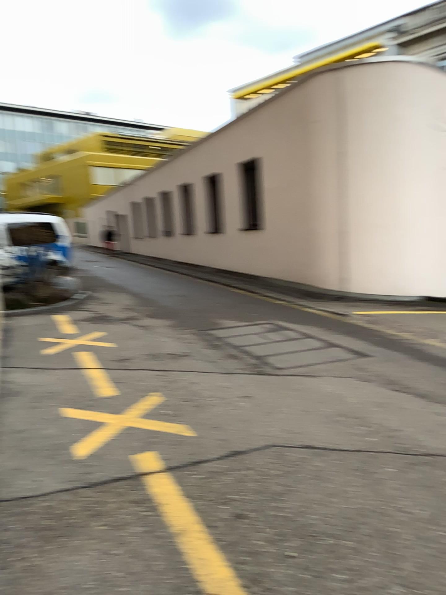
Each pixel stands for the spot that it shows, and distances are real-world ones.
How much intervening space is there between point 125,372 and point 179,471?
84.0 inches

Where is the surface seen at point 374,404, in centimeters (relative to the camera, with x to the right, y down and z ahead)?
(124, 92, 401)

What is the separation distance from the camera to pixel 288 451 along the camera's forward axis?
10.6 feet

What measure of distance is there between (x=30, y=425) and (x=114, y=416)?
62 cm

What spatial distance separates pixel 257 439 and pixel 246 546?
1.16m

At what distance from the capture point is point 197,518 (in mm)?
2516

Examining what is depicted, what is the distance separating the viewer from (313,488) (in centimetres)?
278

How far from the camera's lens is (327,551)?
224 cm

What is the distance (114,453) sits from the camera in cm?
325

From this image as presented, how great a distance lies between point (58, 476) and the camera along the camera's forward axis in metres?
2.96

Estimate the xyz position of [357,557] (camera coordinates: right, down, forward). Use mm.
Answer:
(605, 1188, 2191)

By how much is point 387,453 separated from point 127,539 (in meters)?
1.74

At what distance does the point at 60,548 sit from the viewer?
2.28 meters

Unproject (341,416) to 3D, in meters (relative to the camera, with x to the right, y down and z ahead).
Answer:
(0.92, 0.96, 3.79)

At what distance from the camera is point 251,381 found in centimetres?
467

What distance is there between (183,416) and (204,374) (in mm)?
1060

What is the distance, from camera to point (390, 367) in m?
4.94
